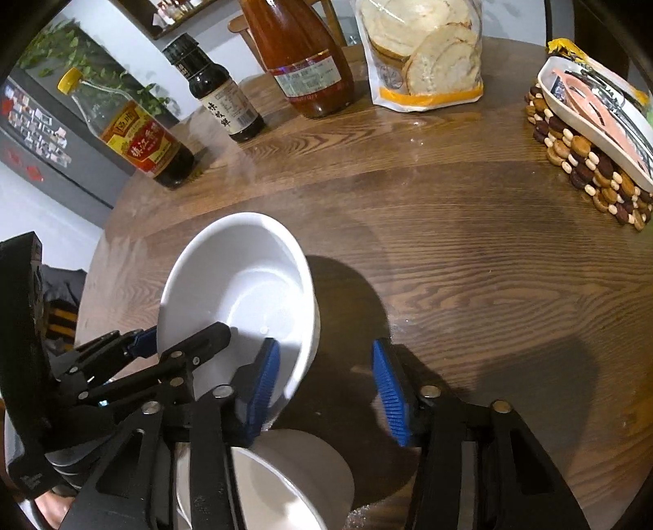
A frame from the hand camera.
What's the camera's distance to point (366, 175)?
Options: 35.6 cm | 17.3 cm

17.3 cm

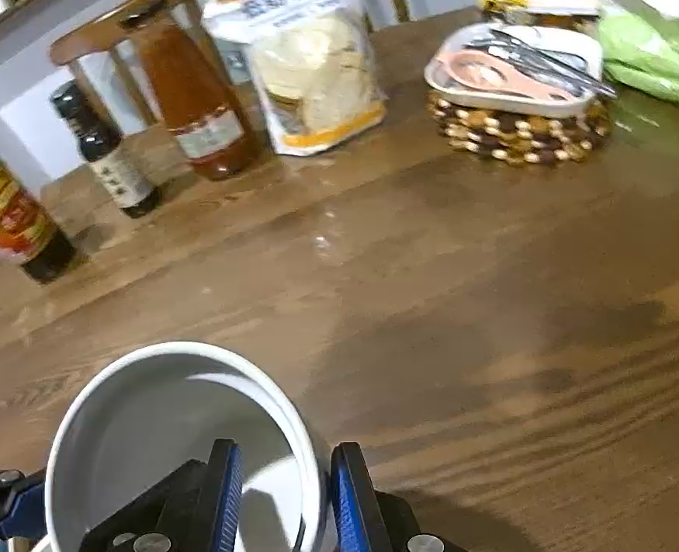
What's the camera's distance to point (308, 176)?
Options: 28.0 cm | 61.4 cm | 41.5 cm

41.5 cm

